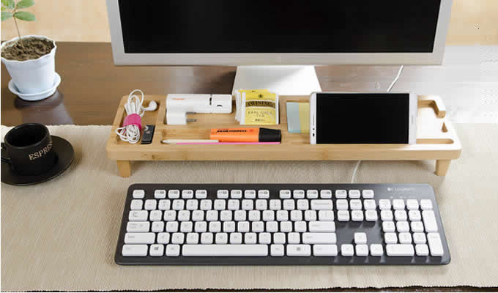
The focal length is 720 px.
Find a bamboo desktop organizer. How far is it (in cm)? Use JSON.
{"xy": [291, 145], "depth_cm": 107.7}
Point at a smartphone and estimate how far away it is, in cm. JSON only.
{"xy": [362, 118], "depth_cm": 107.7}
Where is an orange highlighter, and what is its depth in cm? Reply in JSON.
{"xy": [246, 135], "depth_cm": 109.0}
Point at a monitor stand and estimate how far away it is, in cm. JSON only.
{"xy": [277, 79], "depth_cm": 124.2}
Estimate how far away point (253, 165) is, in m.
1.131
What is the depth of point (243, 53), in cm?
114.2
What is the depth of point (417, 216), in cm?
100.8
